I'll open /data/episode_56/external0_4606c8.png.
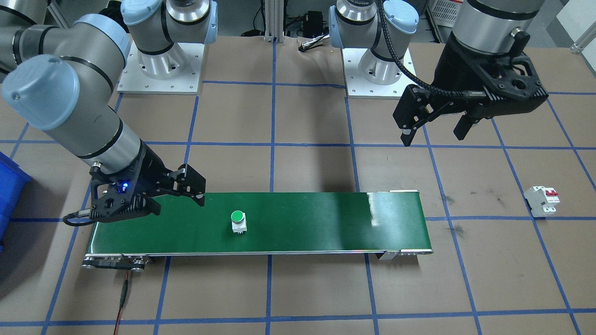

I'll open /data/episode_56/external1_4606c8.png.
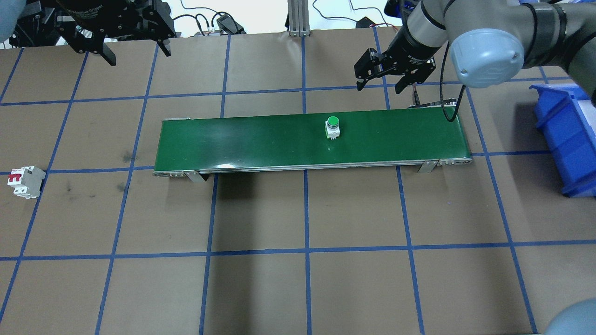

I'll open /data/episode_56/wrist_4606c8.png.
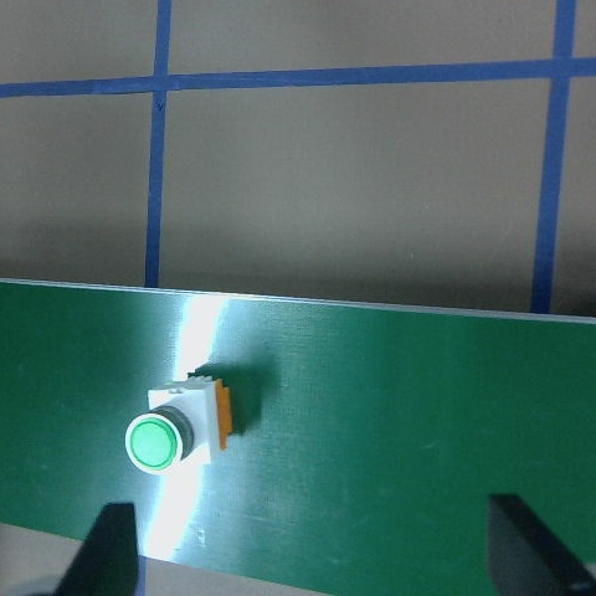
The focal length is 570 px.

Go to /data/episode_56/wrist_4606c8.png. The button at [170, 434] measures 28 millimetres across.
